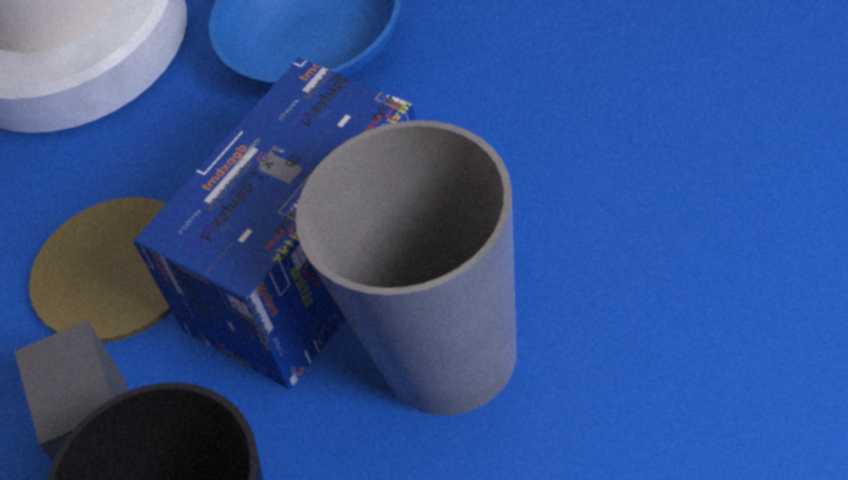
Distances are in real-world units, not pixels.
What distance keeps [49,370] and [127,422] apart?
0.063m

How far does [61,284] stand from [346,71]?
176 mm

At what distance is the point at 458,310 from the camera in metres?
0.577

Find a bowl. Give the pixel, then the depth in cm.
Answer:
[299,32], 80.6 cm

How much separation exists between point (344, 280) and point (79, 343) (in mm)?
150

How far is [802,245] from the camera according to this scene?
0.672 m

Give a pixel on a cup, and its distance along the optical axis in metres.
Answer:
(416,234), 0.650 metres

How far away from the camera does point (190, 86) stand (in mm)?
803

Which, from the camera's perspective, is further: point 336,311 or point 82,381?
point 336,311

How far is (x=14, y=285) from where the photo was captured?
741mm

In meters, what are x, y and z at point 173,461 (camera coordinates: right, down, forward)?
(-0.104, 0.092, 0.623)

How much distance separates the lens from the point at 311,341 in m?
0.674

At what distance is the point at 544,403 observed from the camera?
2.125 ft

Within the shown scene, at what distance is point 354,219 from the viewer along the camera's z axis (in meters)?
0.627

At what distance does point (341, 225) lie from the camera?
0.620m

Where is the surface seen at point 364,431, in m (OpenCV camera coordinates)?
(-0.026, 0.084, 0.655)

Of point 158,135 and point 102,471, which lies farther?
point 158,135

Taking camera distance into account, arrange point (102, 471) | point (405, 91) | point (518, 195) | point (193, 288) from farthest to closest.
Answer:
point (405, 91)
point (518, 195)
point (193, 288)
point (102, 471)

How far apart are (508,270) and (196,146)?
9.59 inches
